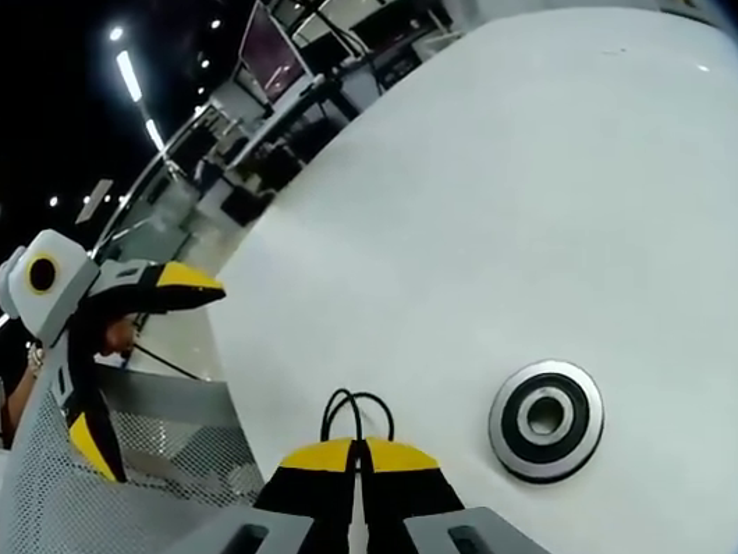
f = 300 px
Q: Please determine whether the spot at pixel x=517, y=447 is closer to the camera than the spot at pixel x=191, y=251.
A: yes
Q: Please determine whether the spot at pixel x=460, y=421 is closer to the camera than the spot at pixel x=552, y=93.
A: yes
Q: Please determine whether the spot at pixel x=549, y=123 is closer to the camera than the spot at pixel x=312, y=429.
A: no
Q: camera to the spot at pixel x=468, y=213 distance pls
A: approximately 18.5 centimeters
Q: What's the length of the vector from the spot at pixel x=468, y=213 to the spot at pixel x=460, y=421?
A: approximately 13.0 centimeters
Q: Determine the distance from the spot at pixel x=517, y=447 to the spot at pixel x=312, y=429.
A: approximately 11.9 centimeters
